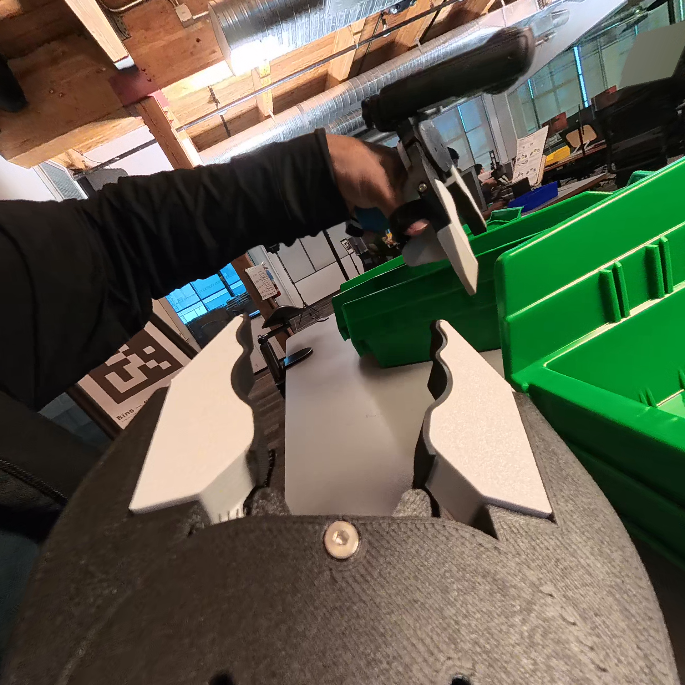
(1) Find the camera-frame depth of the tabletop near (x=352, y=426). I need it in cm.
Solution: 29.5
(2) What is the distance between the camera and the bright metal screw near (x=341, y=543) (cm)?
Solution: 5.3
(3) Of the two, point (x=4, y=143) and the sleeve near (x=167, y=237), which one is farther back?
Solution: point (x=4, y=143)
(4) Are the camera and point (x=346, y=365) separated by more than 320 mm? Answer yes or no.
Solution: Yes.
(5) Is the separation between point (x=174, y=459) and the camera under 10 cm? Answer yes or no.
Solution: Yes.
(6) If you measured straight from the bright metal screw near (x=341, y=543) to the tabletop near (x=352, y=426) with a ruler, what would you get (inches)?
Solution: 9.7
